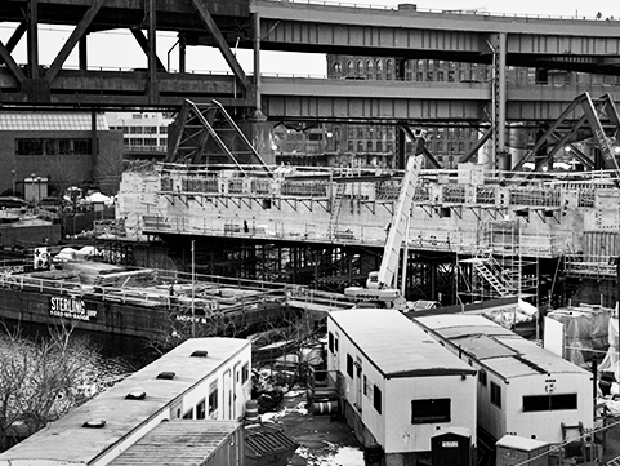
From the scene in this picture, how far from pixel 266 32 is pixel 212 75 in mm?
4434

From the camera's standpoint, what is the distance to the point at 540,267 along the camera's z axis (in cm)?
5198

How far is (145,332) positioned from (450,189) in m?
15.4

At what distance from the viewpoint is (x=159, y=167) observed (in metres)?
72.1

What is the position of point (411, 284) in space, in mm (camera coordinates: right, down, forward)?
(5168, 2622, 60024)

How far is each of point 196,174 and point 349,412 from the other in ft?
135

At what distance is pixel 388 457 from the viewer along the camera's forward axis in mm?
24417

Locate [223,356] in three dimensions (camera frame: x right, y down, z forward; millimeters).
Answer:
(-2084, 3005, 29104)

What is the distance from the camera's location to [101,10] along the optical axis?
73327 millimetres

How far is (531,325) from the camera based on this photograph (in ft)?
132

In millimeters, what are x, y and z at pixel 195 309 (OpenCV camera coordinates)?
(-4988, 3323, 52482)

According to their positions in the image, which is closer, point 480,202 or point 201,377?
point 201,377

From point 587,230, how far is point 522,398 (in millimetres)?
28019

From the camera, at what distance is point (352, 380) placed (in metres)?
28.7

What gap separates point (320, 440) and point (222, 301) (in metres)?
26.6

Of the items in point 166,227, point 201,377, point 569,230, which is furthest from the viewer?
point 166,227

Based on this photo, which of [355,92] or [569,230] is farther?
[355,92]

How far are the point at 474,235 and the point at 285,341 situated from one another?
13.0m

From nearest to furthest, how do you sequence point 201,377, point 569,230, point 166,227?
point 201,377, point 569,230, point 166,227

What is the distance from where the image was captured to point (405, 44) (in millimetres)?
77328

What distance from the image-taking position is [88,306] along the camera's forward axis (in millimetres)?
55793

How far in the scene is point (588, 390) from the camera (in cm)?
2508

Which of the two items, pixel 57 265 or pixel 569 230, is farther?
pixel 57 265
